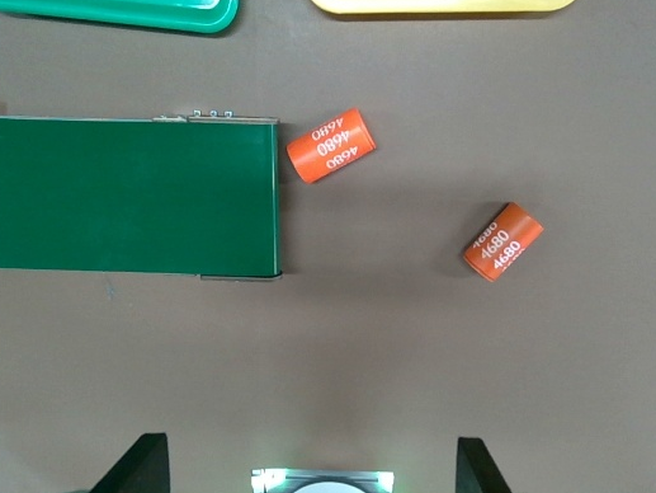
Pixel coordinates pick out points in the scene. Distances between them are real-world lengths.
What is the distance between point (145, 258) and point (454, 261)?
0.335m

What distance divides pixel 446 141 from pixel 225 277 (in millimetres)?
271

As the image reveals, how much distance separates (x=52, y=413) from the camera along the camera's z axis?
658mm

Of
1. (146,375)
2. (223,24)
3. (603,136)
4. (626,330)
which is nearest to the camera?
(223,24)

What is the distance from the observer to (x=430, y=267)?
1.852 ft

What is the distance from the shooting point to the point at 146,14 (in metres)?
0.475

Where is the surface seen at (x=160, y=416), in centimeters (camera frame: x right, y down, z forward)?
(-22.2, 22.6, 65.0)

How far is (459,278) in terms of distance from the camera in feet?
1.858

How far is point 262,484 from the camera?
0.679 meters

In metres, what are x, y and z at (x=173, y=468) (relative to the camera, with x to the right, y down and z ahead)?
(-0.216, 0.310, 0.678)

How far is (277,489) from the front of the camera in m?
0.680

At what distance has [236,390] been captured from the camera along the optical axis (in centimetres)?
63.0

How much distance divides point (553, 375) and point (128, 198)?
1.751 ft

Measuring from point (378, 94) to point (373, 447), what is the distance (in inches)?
17.72

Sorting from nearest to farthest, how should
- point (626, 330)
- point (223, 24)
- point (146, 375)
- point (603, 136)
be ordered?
point (223, 24) < point (603, 136) < point (626, 330) < point (146, 375)

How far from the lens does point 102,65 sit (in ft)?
1.685

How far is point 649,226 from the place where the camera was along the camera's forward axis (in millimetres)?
535

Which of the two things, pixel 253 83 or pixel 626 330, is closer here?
pixel 253 83

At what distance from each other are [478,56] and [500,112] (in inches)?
2.36

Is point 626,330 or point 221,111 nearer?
point 221,111

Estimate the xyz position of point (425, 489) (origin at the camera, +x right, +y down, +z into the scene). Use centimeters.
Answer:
(13.8, 34.3, 66.9)

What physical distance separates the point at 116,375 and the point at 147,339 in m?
0.072

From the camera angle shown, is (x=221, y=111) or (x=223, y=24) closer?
(x=223, y=24)
